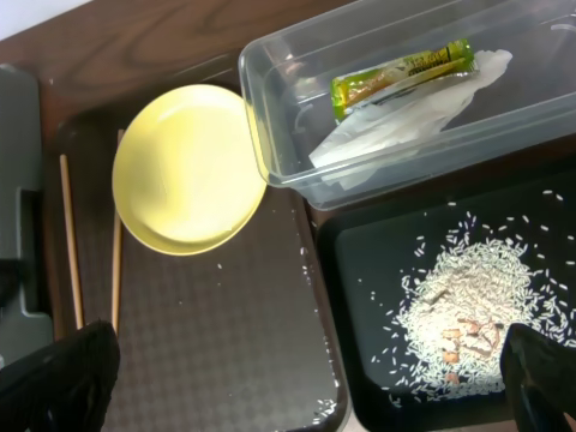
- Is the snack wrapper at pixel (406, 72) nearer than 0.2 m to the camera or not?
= No.
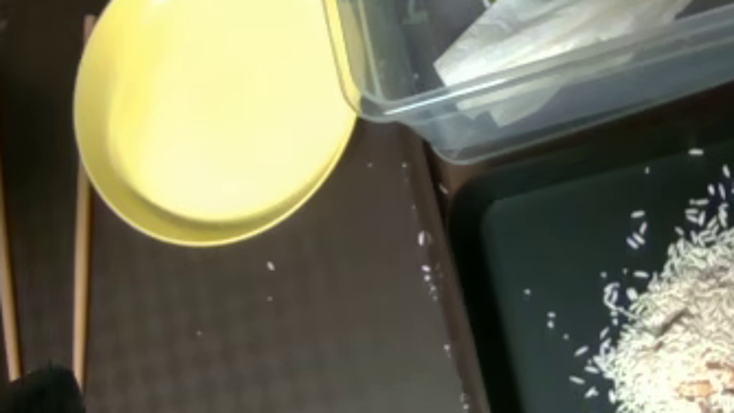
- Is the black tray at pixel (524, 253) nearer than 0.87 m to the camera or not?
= Yes.
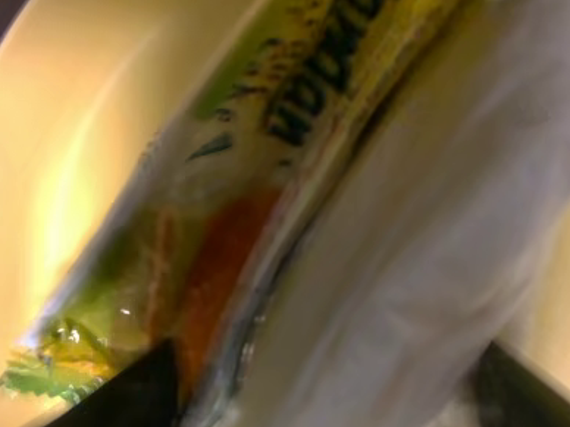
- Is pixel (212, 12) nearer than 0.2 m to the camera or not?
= Yes.
